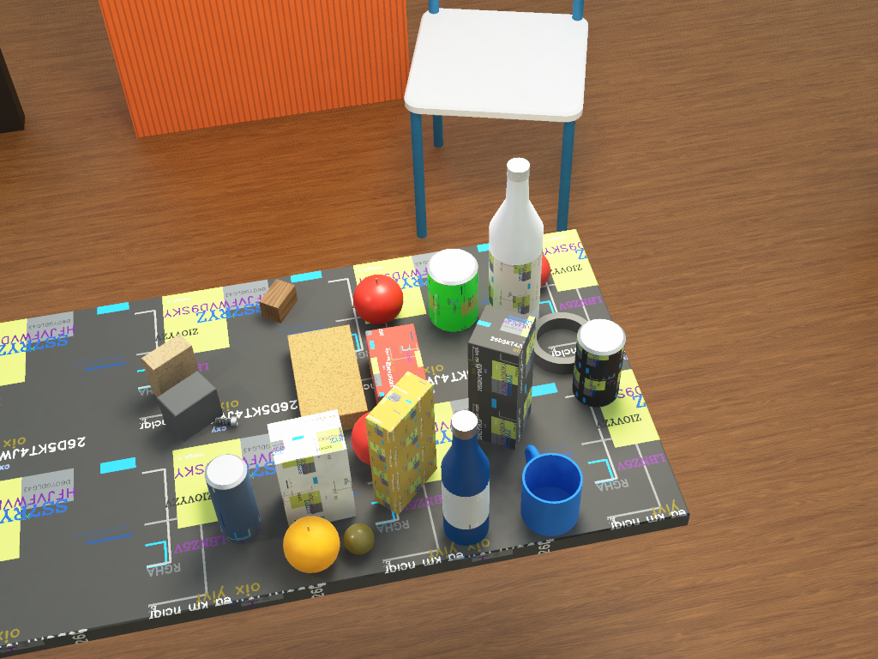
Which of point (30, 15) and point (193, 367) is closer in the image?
point (193, 367)

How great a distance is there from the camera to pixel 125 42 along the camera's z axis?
332.5 cm

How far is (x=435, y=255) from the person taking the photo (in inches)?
68.66

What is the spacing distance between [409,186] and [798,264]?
1091 mm

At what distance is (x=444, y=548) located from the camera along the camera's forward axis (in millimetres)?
1549

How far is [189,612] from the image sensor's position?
1.503 m

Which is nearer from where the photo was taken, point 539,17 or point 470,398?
point 470,398

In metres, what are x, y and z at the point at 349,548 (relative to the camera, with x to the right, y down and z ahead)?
(-0.115, 0.280, 1.526)

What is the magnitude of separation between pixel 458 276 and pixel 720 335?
4.814 ft

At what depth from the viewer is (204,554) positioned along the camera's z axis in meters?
1.552

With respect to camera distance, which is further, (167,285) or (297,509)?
(167,285)

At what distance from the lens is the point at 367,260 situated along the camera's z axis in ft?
10.554

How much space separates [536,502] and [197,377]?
509mm

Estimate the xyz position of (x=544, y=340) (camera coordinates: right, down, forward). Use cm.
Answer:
(15.8, 1.6, 177.6)

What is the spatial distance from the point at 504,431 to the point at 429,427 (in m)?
0.132

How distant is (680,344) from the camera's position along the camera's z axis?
2.995 meters

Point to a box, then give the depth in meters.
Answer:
(402, 442), 1.488 meters

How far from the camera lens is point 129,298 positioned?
10.329ft
